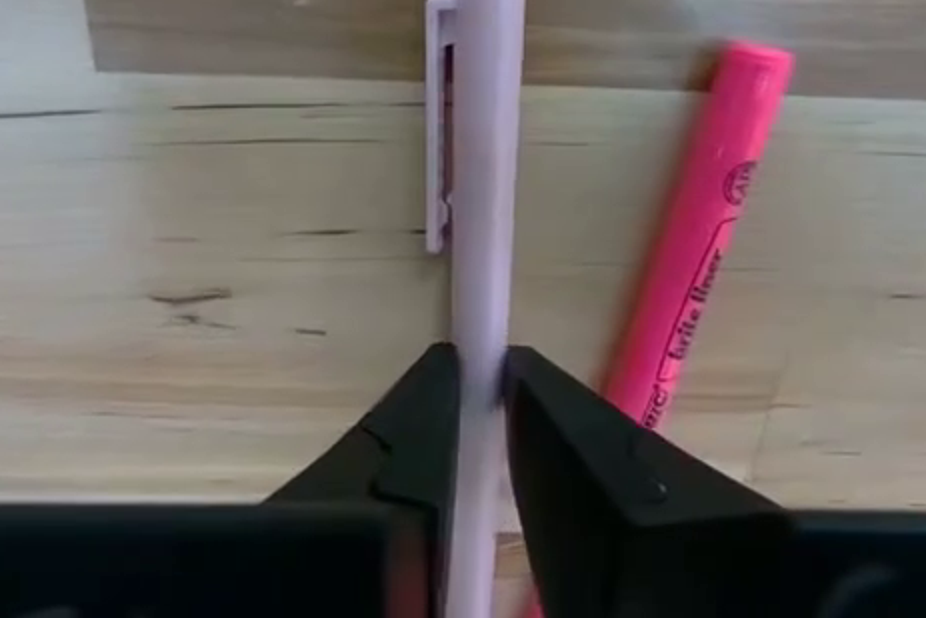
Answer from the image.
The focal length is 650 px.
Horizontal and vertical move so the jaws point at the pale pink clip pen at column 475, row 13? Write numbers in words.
left: four millimetres, then up: fifty-eight millimetres
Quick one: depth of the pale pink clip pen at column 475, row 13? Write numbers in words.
eighty-seven millimetres
